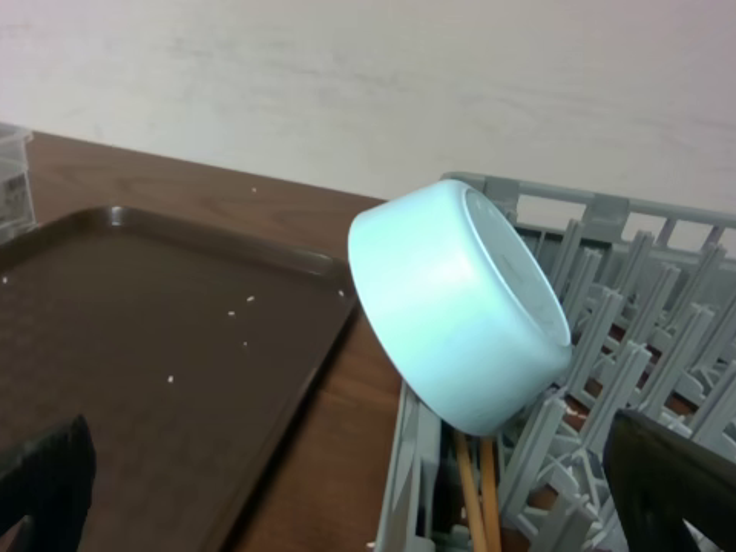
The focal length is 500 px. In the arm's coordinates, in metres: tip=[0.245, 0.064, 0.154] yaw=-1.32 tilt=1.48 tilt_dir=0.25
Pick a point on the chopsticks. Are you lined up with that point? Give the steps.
Chopsticks: pixel (476, 499)
Where the gripper would land if lowered straight down: below the image
Error right in the image ≈ 0.072 m
Error up in the image ≈ 0.094 m
Image right, in the arm's axes = (cos(yaw), sin(yaw)) = (cos(-1.32), sin(-1.32)) = (0.248, -0.969)
Image up, in the arm's axes = (-sin(yaw), cos(yaw)) = (0.969, 0.248)
Move = error right × image right + error up × image up = 0.072 × (0.248, -0.969) + 0.094 × (0.969, 0.248) = (0.109, -0.046) m
New position = tip + move = (0.245, 0.064) + (0.109, -0.046) = (0.354, 0.018) m
Length of the move = √(0.109² + (-0.046)²) = 0.118 m
Lined up (within 0.02 m)? 0.118 ≥ 0.02, so no
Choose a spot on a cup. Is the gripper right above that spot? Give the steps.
Cup: pixel (457, 307)
Where the gripper would land if lowered straight down: below the image
Error right in the image ≈ 0.041 m
Error up in the image ≈ 0.092 m
Image right, in the arm's axes = (cos(yaw), sin(yaw)) = (cos(-1.32), sin(-1.32)) = (0.248, -0.969)
Image up, in the arm's axes = (-sin(yaw), cos(yaw)) = (0.969, 0.248)
Move = error right × image right + error up × image up = 0.041 × (0.248, -0.969) + 0.092 × (0.969, 0.248) = (0.099, -0.017) m
New position = tip + move = (0.245, 0.064) + (0.099, -0.017) = (0.344, 0.047) m
Length of the move = √(0.099² + (-0.017)²) = 0.100 m
Lined up (within 0.02 m)? 0.100 ≥ 0.02, so no
